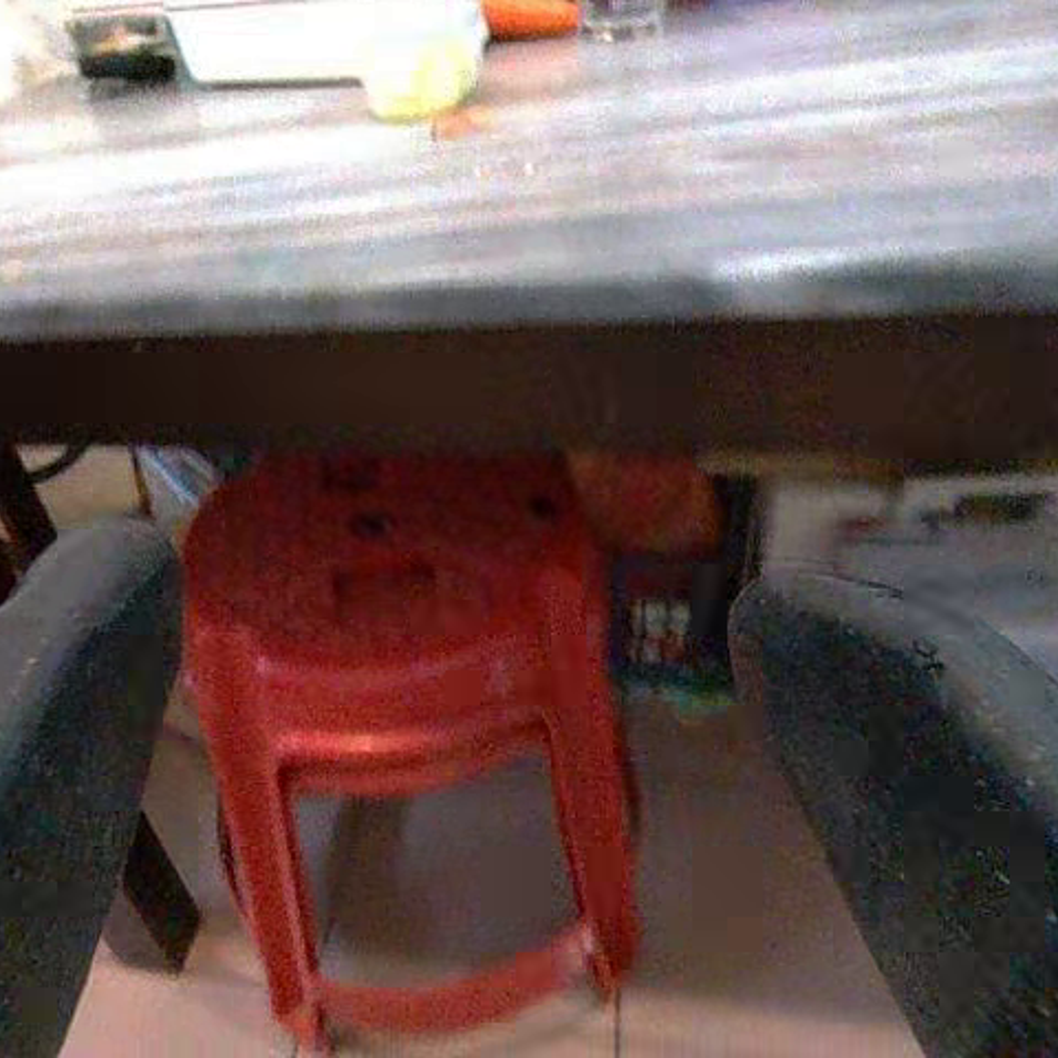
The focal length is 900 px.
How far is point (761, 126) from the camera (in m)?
0.386
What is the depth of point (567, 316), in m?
0.301
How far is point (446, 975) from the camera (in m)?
0.853
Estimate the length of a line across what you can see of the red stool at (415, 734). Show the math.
Real size ≈ 28.0 cm
Edges: (211, 768), (614, 702)
Size in pixels = sqrt((614 - 211)^2 + (768 - 702)^2) = 408 px
